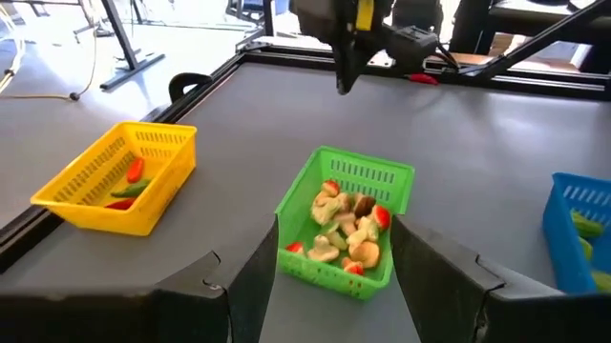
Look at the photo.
Q: Would you say the red chili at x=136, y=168 sits to the right of the claw?
A: no
Q: Moving the red chili horizontally to reach the blue basket at x=579, y=193: right or left?
A: right
Q: Which horizontal direction in the frame leads the blue basket at x=579, y=193 to the yellow basket at x=136, y=137?
A: left
Q: Can you confirm whether the gripper is to the right of the green basket at x=374, y=176?
A: no
Q: To get to the yellow basket at x=136, y=137, does the blue basket at x=579, y=193 need to travel up or down in the frame?
A: up
